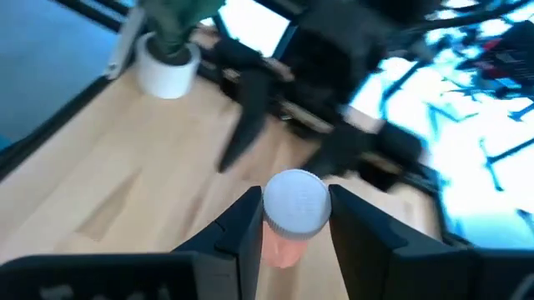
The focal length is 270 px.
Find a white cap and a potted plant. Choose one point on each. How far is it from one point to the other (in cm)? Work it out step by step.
White cap: pixel (297, 205), depth ≈ 10.0 cm
Potted plant: pixel (168, 54), depth ≈ 44.5 cm
Difference in the image plane ≈ 25.6 cm
Depth difference = 44.5 − 10.0 = 34.5 cm
Total distance = √(difference in the image plane² + depth difference²) = √(25.6² + 34.5²) = 43.0 cm
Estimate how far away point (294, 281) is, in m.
0.403
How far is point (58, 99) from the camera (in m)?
1.241
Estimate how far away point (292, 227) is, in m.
0.096
